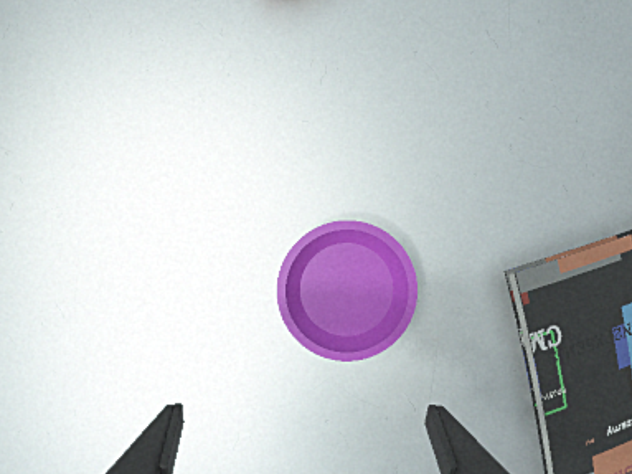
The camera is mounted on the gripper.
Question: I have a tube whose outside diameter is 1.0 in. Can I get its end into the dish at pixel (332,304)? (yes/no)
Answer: Yes.

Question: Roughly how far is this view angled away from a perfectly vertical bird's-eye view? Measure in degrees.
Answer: About 2 degrees.

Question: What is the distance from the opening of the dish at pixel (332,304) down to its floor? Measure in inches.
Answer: About 0.4 in.

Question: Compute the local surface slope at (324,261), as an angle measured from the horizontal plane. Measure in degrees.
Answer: About 1 degree.

